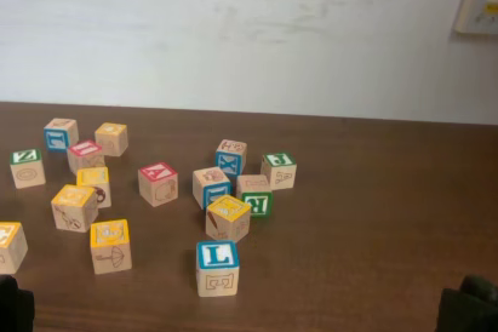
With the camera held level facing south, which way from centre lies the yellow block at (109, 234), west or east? east
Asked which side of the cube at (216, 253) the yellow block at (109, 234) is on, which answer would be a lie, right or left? right
